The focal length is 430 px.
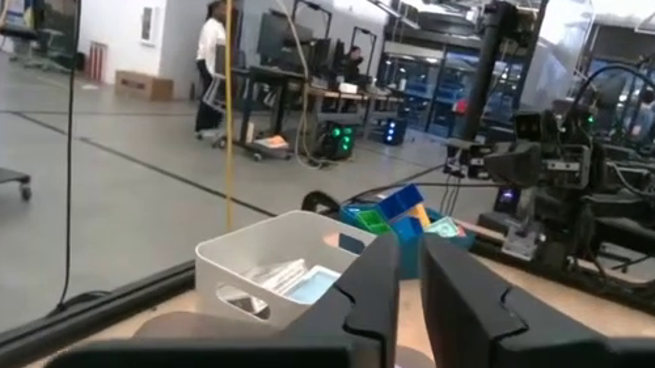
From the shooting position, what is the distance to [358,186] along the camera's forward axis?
12.228ft

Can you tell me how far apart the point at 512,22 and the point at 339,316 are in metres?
1.297

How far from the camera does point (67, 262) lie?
193.8 cm

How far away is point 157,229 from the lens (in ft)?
7.925

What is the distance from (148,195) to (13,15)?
1.235 meters

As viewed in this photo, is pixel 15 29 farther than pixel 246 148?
No

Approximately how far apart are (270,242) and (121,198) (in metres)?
2.536

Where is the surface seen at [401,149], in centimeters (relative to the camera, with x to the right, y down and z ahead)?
(93.9, -42.9, 528.0)

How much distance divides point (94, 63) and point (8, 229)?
412.3cm

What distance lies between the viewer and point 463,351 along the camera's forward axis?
0.070 m

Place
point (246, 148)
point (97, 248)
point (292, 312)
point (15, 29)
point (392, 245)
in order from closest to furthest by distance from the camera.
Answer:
point (392, 245) < point (292, 312) < point (97, 248) < point (15, 29) < point (246, 148)

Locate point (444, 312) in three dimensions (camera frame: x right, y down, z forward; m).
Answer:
(0.022, 0.024, 0.080)

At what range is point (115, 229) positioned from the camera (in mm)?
2346

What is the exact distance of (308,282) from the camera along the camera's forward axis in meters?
0.479

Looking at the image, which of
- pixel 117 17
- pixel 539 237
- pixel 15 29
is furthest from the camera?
pixel 117 17

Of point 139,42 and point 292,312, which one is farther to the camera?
point 139,42

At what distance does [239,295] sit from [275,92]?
445.5 centimetres

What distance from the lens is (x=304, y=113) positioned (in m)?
4.598

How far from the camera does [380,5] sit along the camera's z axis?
5.042 m

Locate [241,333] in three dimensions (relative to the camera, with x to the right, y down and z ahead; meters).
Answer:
(-0.074, 0.130, 0.380)

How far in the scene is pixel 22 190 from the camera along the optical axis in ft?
8.555

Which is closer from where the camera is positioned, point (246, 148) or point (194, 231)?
point (194, 231)

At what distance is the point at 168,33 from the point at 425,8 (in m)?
3.296
